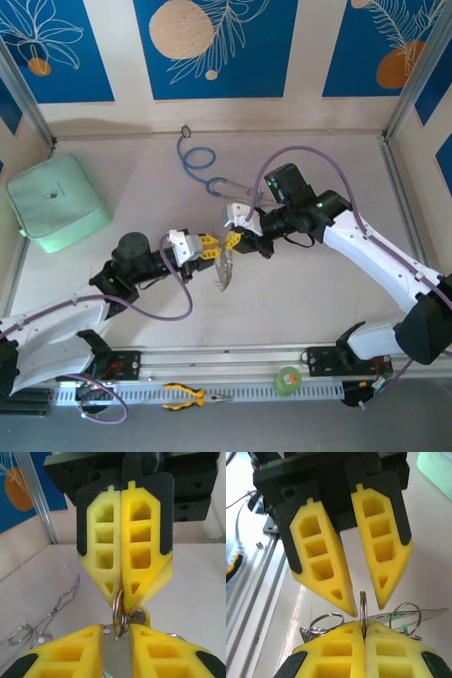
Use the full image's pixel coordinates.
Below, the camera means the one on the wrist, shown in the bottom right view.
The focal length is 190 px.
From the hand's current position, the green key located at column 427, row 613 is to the right.
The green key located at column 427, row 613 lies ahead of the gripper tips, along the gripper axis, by 0.18 m.
